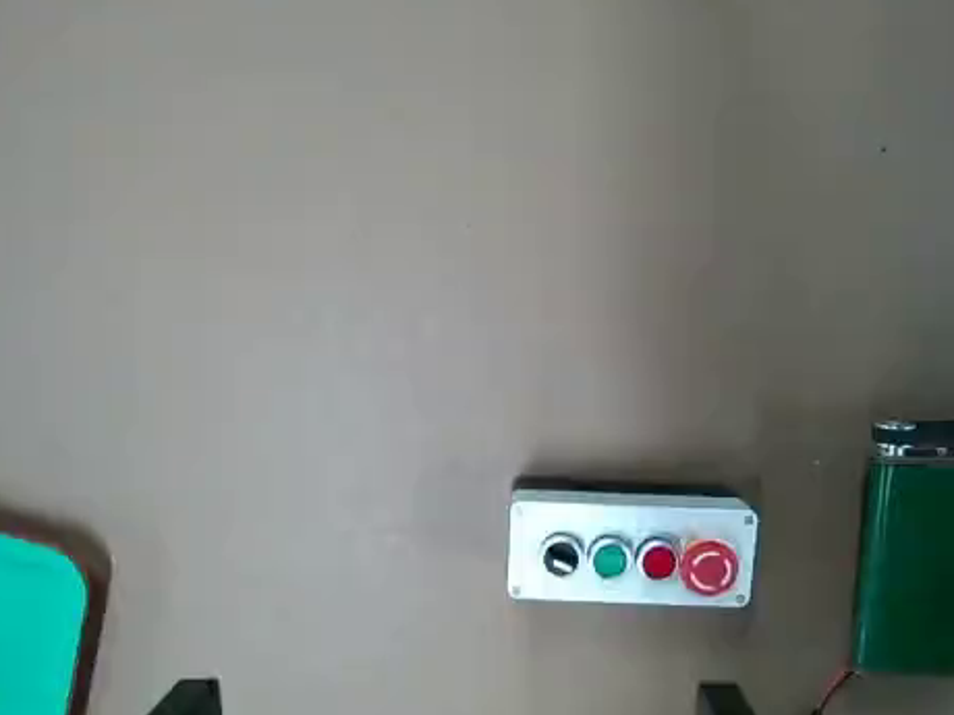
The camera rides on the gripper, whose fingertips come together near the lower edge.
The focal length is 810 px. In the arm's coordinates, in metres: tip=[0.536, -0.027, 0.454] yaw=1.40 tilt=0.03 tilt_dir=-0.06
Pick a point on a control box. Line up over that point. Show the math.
Control box: pixel (635, 546)
Where the gripper would land: (504, 404)
Offset right in the image: about 0.091 m
Offset up in the image: about -0.090 m
Image right, in the arm's axes = (cos(yaw), sin(yaw)) = (cos(1.40), sin(1.40)) = (0.170, 0.985)
Image up, in the arm's axes = (-sin(yaw), cos(yaw)) = (-0.985, 0.170)
Move = offset right * image right + offset up * image up = 0.091 * (0.170, 0.985) + (-0.090) * (-0.985, 0.170) = (0.104, 0.074) m
Target = tip + move = (0.536, -0.027) + (0.104, 0.074) = (0.640, 0.047) m
Distance to move = sqrt(0.104^2 + 0.074^2) = 0.128 m
Lined up already (within 0.02 m)? 0.128 >= 0.02, so no
